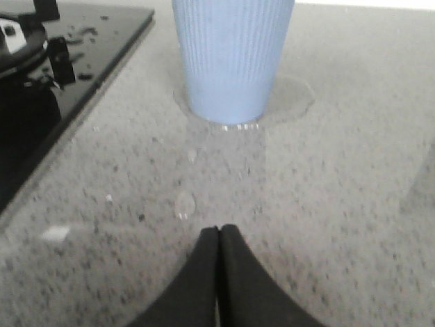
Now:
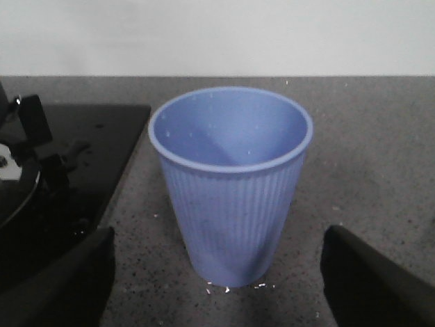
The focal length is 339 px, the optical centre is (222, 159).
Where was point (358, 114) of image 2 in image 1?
[356, 29]
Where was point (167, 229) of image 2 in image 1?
[169, 88]
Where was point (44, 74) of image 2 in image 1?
out of view
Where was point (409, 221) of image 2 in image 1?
[395, 96]
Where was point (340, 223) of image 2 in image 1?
[331, 93]
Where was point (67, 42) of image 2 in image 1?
out of view
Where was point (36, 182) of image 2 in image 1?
[44, 46]
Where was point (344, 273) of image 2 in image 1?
on the gripper
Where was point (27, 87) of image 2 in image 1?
out of view
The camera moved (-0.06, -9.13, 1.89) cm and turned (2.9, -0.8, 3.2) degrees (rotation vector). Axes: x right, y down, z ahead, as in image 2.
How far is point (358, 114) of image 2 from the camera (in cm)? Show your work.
Match in image 1: (356, 29)
Lens distortion: small
With the camera's turn undone = (356, 29) rotated by (-2.9, 0.8, -3.2) degrees = (352, 40)
Shift in y = 40 - 114 = -74 px
Pixels from centre = 40 - 159 = -119 px
Depth = (focal length * move down - pixels from centre * move ahead) / shift = (339 * (-9.13) - (-119) * 1.89) / (-74) = (-3095.07 - (-224.91)) / (-74) = -2870.16 / (-74) = 38.8 cm
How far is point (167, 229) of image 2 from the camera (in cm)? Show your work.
Match in image 1: (169, 88)
Lens distortion: small
With the camera's turn undone = (169, 88) rotated by (-2.9, 0.8, -3.2) degrees = (171, 109)
Shift in y = 109 - 229 = -120 px
Pixels from centre = 109 - 159 = -50 px
Depth = (focal length * move down - pixels from centre * move ahead) / shift = (339 * (-9.13) - (-50) * 1.89) / (-120) = (-3095.07 - (-94.5)) / (-120) = -3000.57 / (-120) = 25.0 cm
